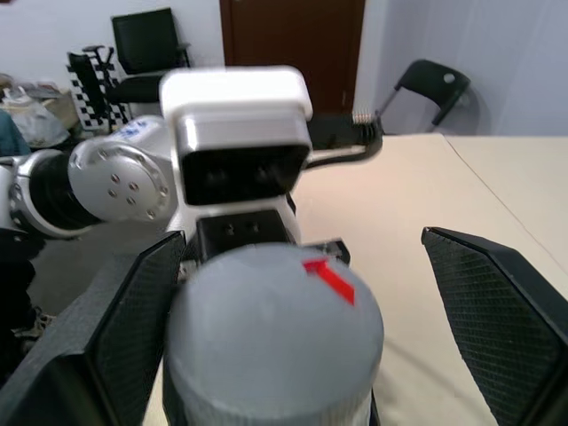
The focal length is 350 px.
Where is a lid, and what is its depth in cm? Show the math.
Position in the image: (274, 334)
Edge pixels: (167, 335), (382, 335)
Apparent size = 382 - 167 = 215 px
Real size ≈ 4.7 cm
Distance from the camera = focal length · real size / apparent size = 350 · 4.7 / 215 = 7.7 cm
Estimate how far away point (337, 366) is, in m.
0.067
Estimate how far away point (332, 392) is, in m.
0.064
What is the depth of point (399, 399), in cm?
24.6
